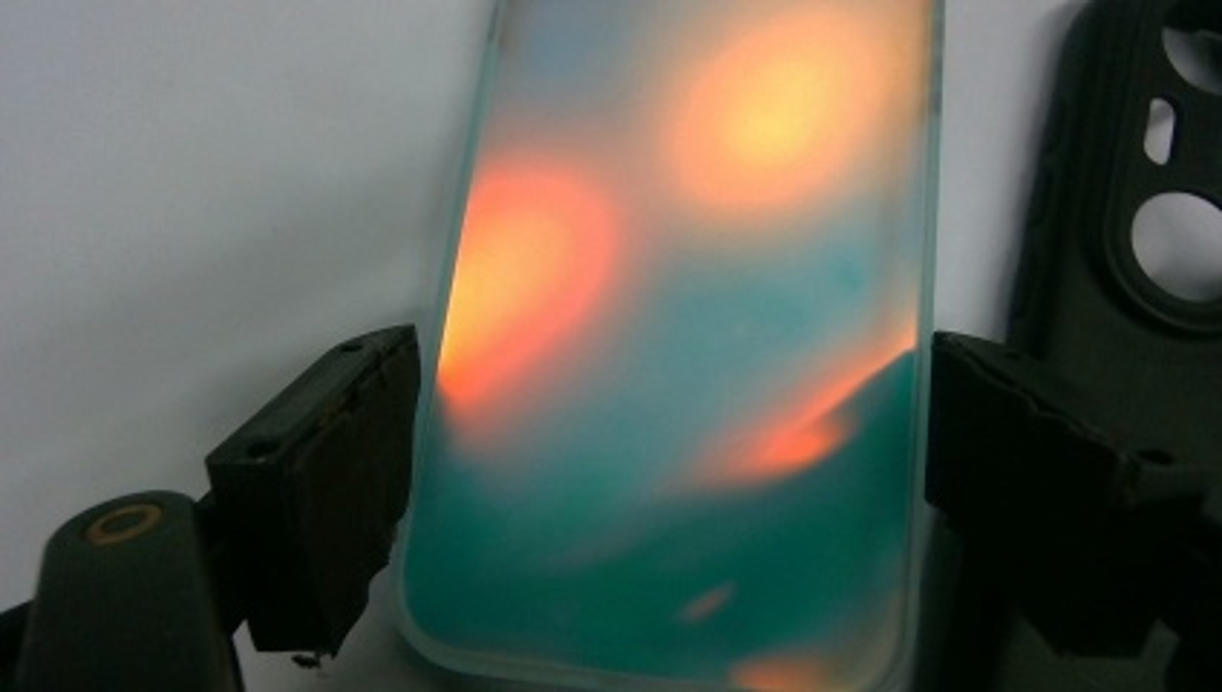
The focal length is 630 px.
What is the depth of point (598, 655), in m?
0.085
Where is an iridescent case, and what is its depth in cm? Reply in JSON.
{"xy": [658, 531], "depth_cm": 8.7}
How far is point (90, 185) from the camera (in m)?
0.105
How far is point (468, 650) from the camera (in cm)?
8.6
